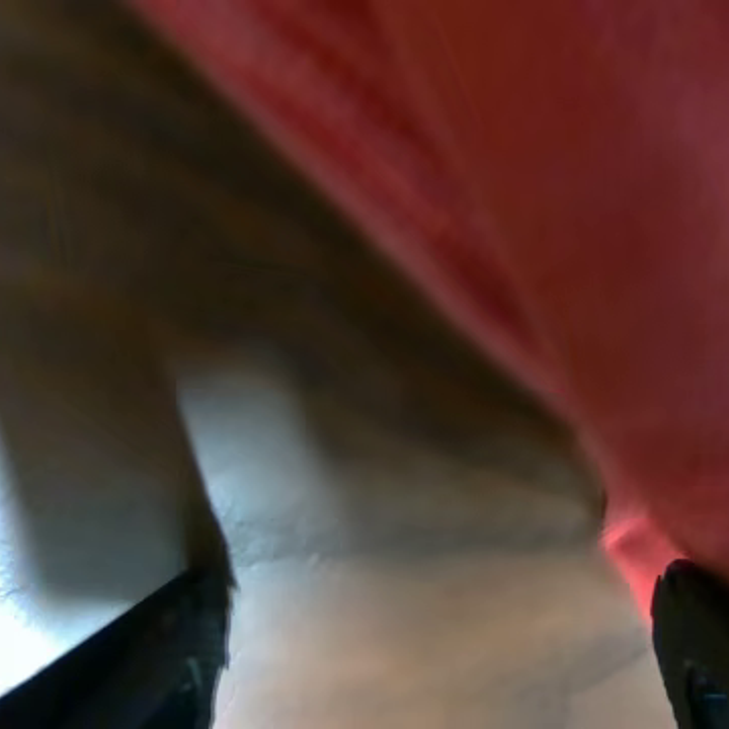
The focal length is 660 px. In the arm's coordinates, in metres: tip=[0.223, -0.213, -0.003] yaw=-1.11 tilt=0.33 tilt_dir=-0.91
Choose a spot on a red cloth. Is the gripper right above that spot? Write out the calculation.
Red cloth: pixel (725, 199)
Where the gripper would land: (414, 556)
Gap right in the picture: about 0.041 m
Gap up in the picture: about 0.054 m
Picture right, in the arm's axes = (cos(yaw), sin(yaw)) = (cos(-1.11), sin(-1.11)) = (0.445, -0.896)
Picture up, in the arm's axes = (-sin(yaw), cos(yaw)) = (0.896, 0.445)
Move = gap right * picture right + gap up * picture up = 0.041 * (0.445, -0.896) + 0.054 * (0.896, 0.445) = (0.067, -0.013) m
Goal = tip + move = (0.223, -0.213) + (0.067, -0.013) = (0.290, -0.226) m
Distance to move = sqrt(0.067^2 + (-0.013)^2) = 0.068 m
Lined up (within 0.02 m)? 0.068 >= 0.02, so no
